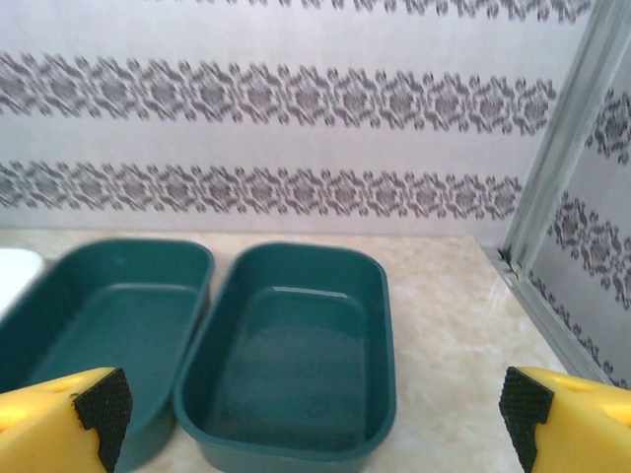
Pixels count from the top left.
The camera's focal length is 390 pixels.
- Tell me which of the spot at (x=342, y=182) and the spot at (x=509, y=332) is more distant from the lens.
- My answer is the spot at (x=342, y=182).
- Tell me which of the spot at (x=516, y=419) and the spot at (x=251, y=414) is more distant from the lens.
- My answer is the spot at (x=251, y=414).
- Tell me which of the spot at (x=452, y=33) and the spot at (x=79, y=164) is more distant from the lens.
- My answer is the spot at (x=79, y=164).
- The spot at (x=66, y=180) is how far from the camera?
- Depth: 53.2 centimeters.
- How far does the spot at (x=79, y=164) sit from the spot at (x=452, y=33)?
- Close to 50.5 centimeters.
